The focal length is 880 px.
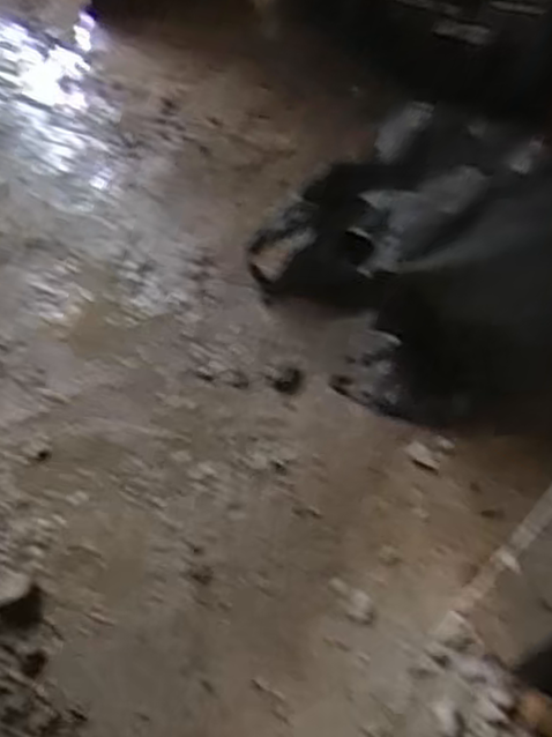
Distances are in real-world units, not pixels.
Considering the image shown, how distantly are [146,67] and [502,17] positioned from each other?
17.33 inches

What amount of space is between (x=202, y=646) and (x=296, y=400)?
0.274m

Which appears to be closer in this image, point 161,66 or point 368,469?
point 368,469

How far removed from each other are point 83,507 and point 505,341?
460mm

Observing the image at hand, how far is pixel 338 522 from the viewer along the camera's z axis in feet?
2.882

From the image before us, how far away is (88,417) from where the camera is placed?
95.8cm

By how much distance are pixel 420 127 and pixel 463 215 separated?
0.429 ft

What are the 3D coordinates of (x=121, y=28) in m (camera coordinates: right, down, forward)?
(-0.204, -0.444, 1.189)

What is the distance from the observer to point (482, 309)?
0.858 metres

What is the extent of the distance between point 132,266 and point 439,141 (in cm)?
36.7

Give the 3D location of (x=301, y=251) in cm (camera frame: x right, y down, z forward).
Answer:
(2.8, -12.7, 98.3)

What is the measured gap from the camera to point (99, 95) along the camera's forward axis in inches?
45.78

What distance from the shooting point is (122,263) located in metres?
1.038

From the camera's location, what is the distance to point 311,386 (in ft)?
3.118

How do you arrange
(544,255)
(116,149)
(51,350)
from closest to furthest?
(544,255) < (51,350) < (116,149)

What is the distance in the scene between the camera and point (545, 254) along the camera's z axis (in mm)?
829

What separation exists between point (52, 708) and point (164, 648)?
123 mm

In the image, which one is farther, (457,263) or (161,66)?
(161,66)

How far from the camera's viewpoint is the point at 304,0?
1.097m

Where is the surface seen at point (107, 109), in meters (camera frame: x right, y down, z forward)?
(-0.217, -0.331, 1.150)

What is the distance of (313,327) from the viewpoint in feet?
3.179

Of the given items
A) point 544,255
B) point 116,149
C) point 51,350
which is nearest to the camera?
point 544,255

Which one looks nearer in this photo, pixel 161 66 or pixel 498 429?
pixel 498 429
